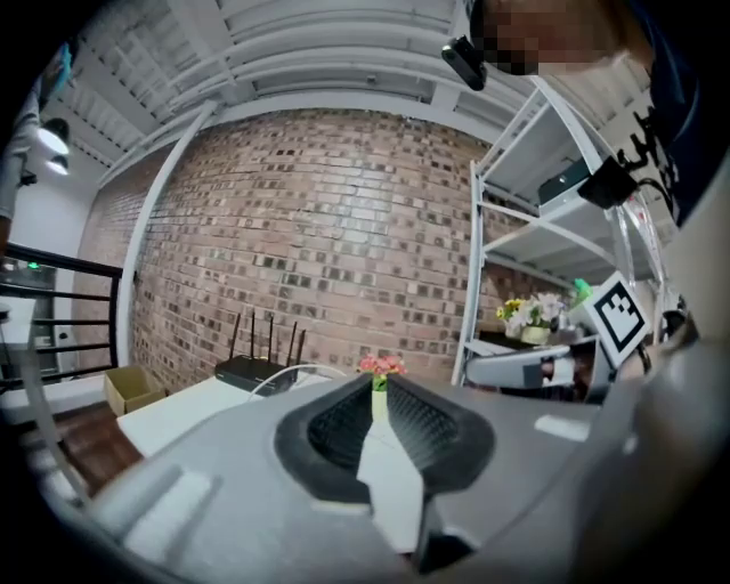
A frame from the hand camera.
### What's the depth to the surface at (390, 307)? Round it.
0.71 m

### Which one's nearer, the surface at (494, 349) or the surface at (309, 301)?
the surface at (494, 349)

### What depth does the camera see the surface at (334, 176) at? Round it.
0.76 m

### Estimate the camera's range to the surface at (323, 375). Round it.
0.67 m

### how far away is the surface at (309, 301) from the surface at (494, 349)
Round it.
0.72 m

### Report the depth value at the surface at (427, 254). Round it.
0.73 m

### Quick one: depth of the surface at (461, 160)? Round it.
0.79 m

